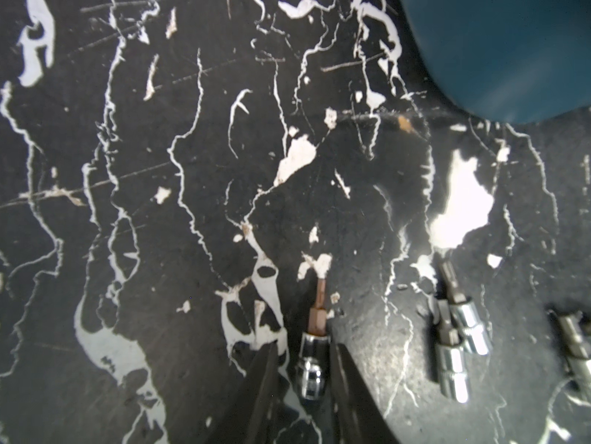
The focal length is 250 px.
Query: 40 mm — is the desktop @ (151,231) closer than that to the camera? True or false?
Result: false
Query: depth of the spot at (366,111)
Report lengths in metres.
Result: 0.105 m
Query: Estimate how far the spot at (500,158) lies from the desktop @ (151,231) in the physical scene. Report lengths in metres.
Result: 0.150 m
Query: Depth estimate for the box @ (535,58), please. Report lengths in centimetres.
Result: 6.1 cm
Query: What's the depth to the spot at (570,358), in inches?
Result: 3.9 in
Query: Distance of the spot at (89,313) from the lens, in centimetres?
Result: 9.9 cm
